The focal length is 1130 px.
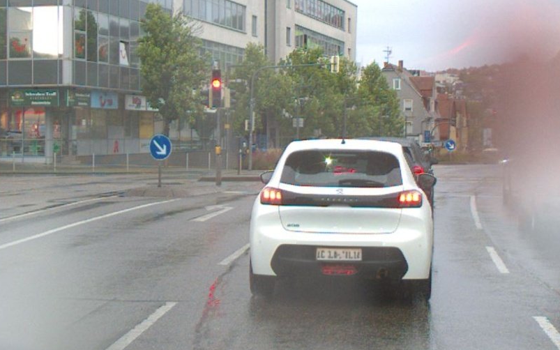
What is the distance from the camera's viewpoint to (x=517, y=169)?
2412 cm

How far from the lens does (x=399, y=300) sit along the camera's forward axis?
10.1 meters

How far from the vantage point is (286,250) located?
32.7 feet

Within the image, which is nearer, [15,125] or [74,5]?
[74,5]

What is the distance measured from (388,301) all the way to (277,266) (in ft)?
3.31

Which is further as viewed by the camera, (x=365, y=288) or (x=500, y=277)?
(x=500, y=277)

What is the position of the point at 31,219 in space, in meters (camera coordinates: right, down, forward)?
(-4.06, 0.70, 18.36)

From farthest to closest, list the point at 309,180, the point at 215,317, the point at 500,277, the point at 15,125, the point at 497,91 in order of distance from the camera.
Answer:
the point at 15,125 → the point at 497,91 → the point at 500,277 → the point at 309,180 → the point at 215,317

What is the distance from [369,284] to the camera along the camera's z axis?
990cm

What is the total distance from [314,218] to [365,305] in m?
0.85

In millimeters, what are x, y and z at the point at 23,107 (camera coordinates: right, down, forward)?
(-15005, -3805, 65353)

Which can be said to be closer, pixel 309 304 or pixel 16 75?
pixel 309 304

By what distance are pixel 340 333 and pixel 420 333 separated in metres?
0.72

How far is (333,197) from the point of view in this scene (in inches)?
395

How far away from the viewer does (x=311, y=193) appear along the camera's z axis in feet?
32.6

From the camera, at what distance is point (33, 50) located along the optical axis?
63.5 m

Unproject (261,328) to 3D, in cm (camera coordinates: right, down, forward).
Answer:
(-17, 129, 1002)

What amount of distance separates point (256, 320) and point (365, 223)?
1.42m

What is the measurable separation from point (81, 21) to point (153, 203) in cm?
4928

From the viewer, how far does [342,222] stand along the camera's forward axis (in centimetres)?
994

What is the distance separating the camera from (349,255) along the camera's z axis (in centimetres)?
991

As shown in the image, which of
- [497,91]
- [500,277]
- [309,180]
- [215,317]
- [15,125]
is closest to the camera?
[215,317]

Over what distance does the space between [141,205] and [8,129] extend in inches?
2082
